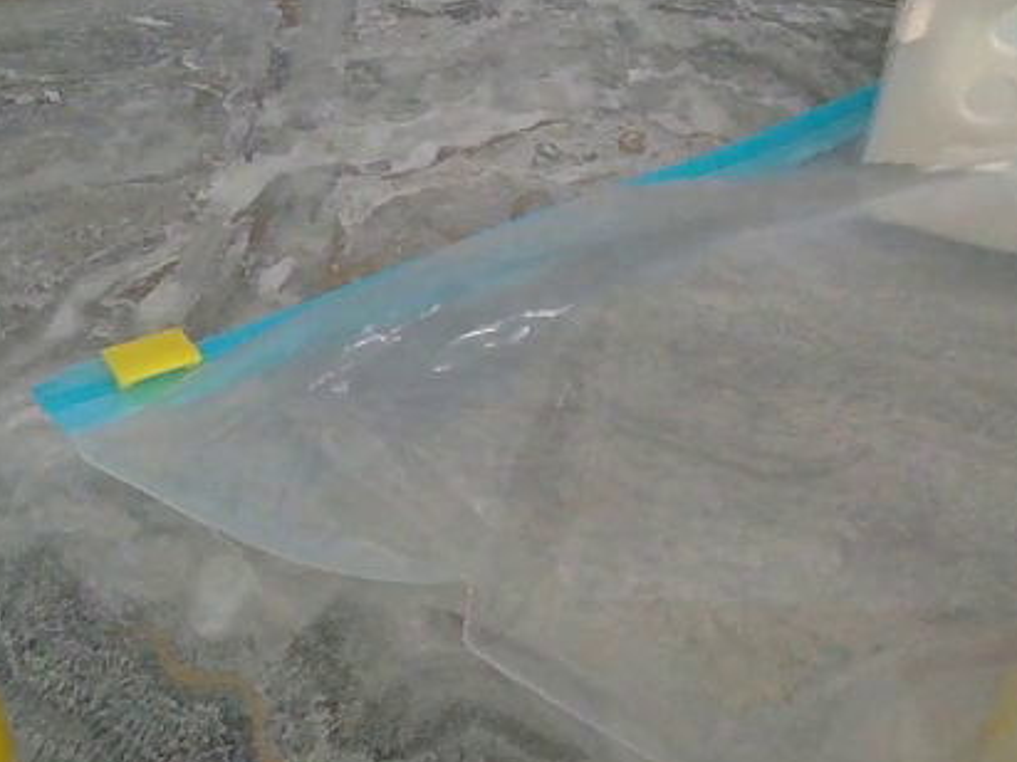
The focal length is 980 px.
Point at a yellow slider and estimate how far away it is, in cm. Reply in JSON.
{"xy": [154, 357], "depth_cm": 20.2}
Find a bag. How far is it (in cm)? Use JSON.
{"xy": [733, 515], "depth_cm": 17.5}
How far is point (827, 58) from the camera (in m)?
0.26
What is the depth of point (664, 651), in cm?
16.0
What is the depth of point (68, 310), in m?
0.21
